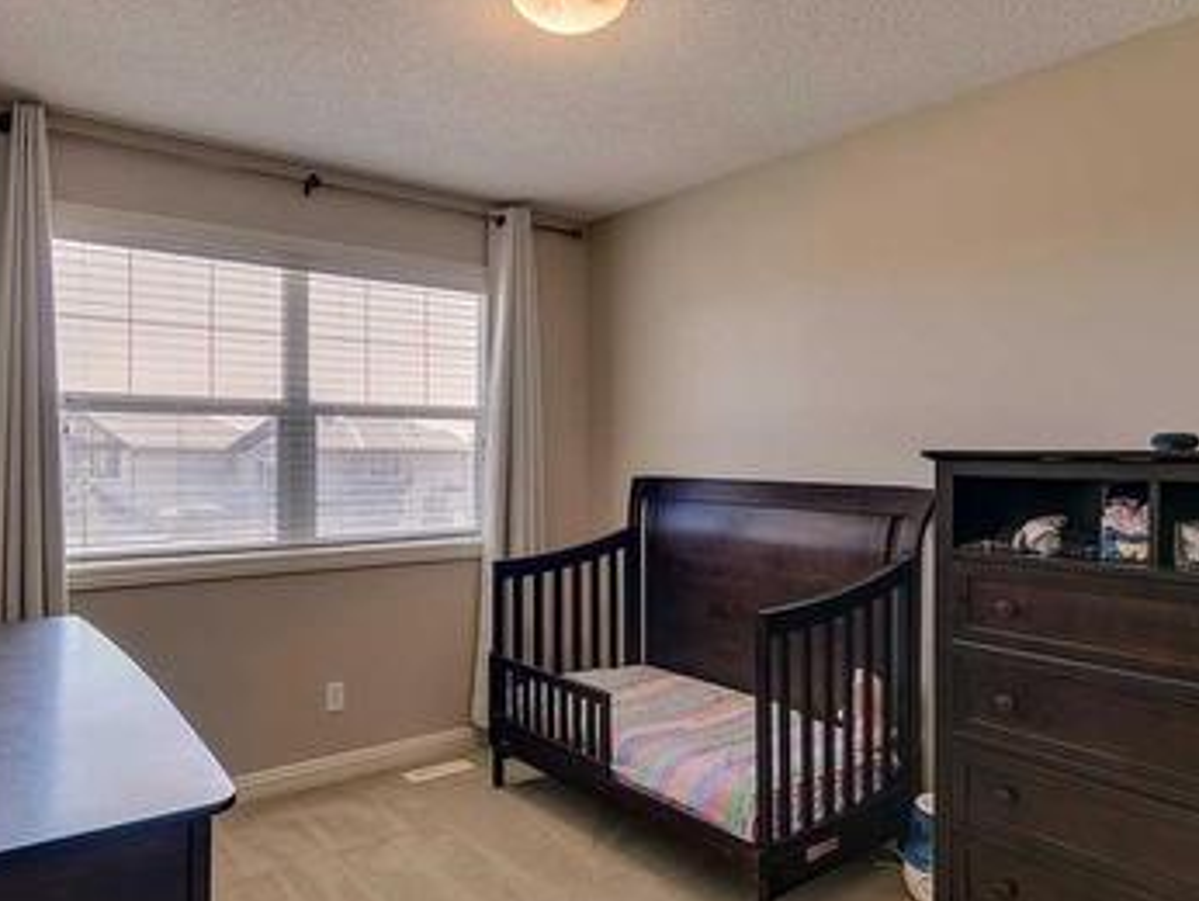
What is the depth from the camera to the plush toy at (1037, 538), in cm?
200.8
